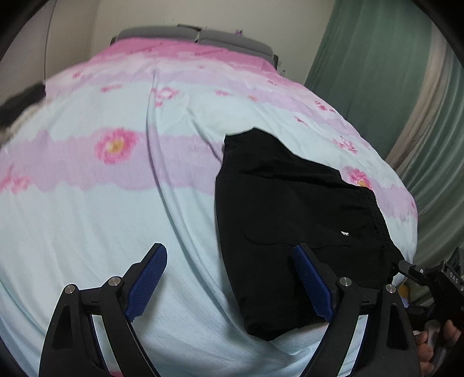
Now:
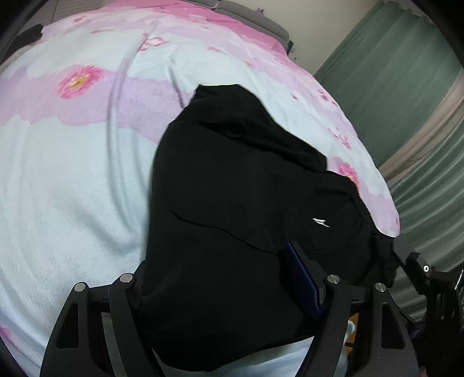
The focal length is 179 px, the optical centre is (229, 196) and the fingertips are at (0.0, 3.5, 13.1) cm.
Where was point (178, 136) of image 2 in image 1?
[228, 187]
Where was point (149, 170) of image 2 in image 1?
[214, 219]
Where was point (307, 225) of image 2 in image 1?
[340, 234]
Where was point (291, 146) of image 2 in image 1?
[313, 171]
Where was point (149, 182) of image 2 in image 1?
[216, 229]
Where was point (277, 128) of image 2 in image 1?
[297, 160]
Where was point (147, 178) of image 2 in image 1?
[214, 226]
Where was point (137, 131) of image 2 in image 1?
[194, 187]
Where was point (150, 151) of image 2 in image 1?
[211, 203]
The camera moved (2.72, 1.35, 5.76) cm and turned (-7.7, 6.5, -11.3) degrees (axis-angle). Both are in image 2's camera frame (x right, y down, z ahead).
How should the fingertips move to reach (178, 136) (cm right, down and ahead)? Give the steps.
Same point in image 1: (228, 187)
Lens distortion: too large to triangulate
Estimated depth: about 15.7 cm
Right of the camera: about -4.8 cm
Down from the camera: about -5.7 cm
Offset = (right, down, depth) - fingertips = (-4.8, -5.7, 15.7) - (0.0, 3.5, 13.1) = (-4.8, -9.2, 2.6) cm
If I closed now, would that point be between the fingertips? no
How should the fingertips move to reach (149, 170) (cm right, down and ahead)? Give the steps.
Same point in image 1: (214, 219)
Lens distortion: too large to triangulate
Estimated depth: about 13.2 cm
Right of the camera: about -6.4 cm
Down from the camera: about -2.1 cm
Offset = (right, down, depth) - fingertips = (-6.4, -2.1, 13.2) - (0.0, 3.5, 13.1) = (-6.4, -5.6, 0.1) cm
If I closed now, would that point be between the fingertips? no
